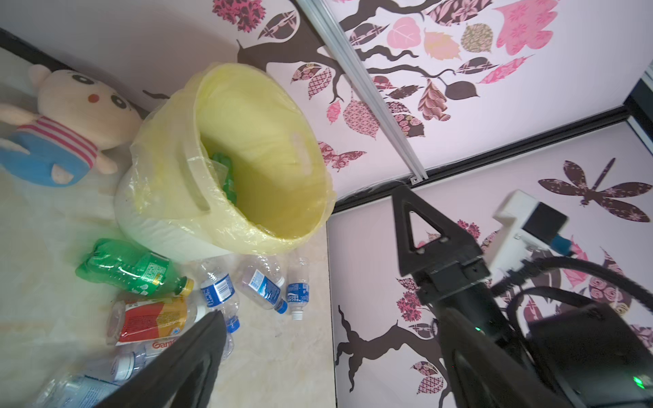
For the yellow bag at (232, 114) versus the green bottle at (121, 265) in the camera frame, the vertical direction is up.
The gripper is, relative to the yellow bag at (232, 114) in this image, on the right.
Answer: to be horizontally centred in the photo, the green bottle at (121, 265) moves right.
